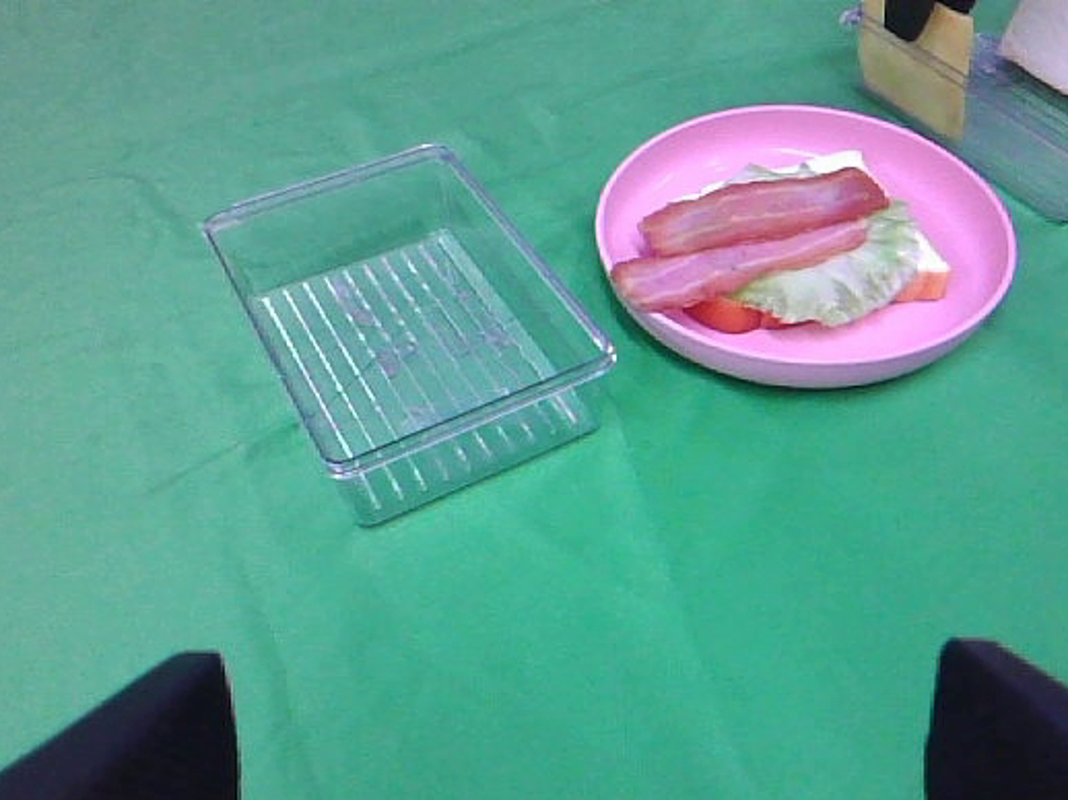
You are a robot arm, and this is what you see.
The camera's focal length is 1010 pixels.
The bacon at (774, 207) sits 527 mm from the camera.
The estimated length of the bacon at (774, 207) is 127 mm.
